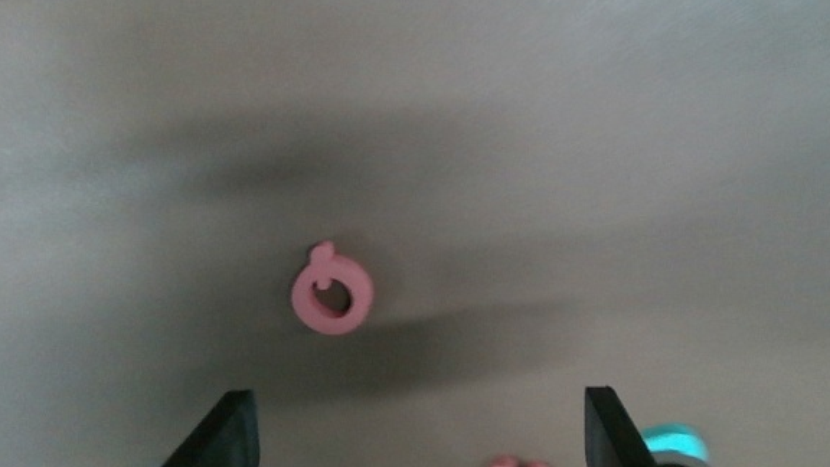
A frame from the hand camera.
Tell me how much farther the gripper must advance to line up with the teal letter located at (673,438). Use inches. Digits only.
2.5

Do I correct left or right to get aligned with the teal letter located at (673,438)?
right

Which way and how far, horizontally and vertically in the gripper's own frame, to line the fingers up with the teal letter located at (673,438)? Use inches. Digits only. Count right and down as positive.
[4.0, 2.1]

